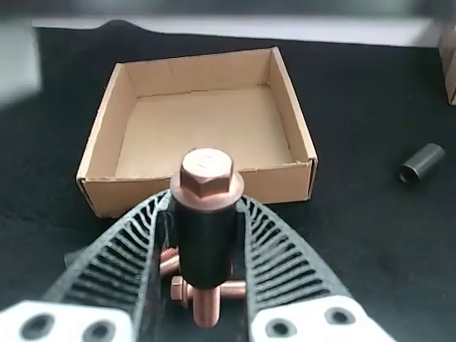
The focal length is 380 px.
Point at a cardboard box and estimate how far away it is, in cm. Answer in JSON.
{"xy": [231, 102], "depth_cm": 36.1}
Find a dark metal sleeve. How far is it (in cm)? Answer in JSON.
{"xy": [417, 167], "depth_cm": 26.8}
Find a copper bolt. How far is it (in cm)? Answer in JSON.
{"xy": [232, 290], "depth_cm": 21.0}
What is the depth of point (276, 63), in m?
0.336
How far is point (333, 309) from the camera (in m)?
0.078
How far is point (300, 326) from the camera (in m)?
0.074
